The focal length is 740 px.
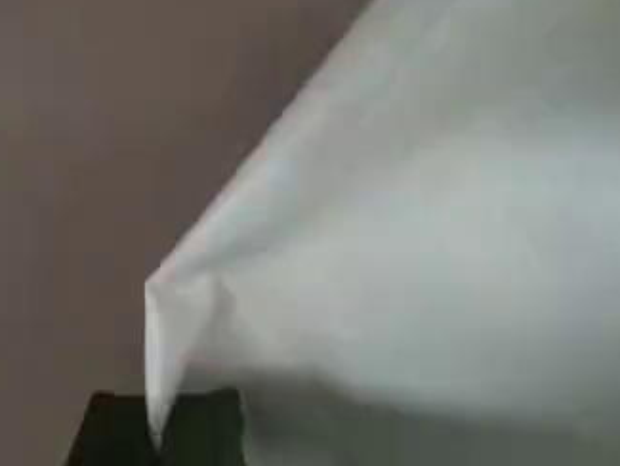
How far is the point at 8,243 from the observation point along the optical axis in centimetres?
20.8

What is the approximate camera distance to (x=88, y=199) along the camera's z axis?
0.627ft

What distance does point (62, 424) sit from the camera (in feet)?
0.722

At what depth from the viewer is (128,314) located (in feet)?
0.643

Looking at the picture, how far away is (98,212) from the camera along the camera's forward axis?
7.52 inches

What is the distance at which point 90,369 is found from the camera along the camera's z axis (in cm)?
20.8

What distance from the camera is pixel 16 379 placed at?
0.223 metres

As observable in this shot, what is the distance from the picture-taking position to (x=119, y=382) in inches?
8.07
